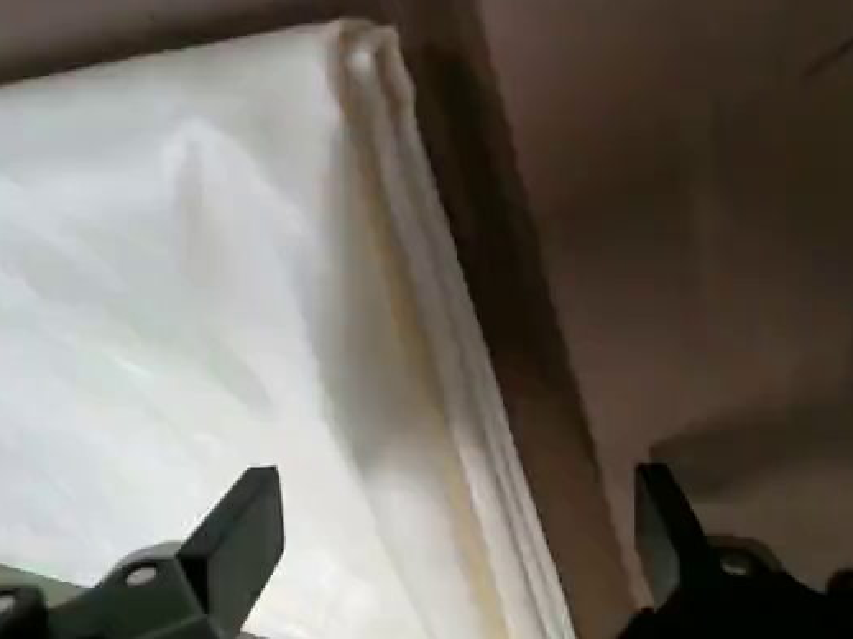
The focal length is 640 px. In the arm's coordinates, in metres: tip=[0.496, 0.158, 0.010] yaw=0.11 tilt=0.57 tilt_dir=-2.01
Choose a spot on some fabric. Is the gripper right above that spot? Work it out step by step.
Fabric: pixel (217, 288)
Going straight down, the gripper lands at: (463, 472)
Error right in the image ≈ -0.056 m
Error up in the image ≈ 0.045 m
Image right, in the arm's axes = (cos(yaw), sin(yaw)) = (cos(0.11), sin(0.11)) = (0.994, 0.110)
Image up, in the arm's axes = (-sin(yaw), cos(yaw)) = (-0.110, 0.994)
Move = error right * image right + error up * image up = -0.056 * (0.994, 0.110) + 0.045 * (-0.110, 0.994) = (-0.061, 0.039) m
Goal = tip + move = (0.496, 0.158) + (-0.061, 0.039) = (0.435, 0.197) m
Length of the move = sqrt((-0.061)^2 + 0.039^2) = 0.072 m
Lined up (within 0.02 m)? 0.072 >= 0.02, so no
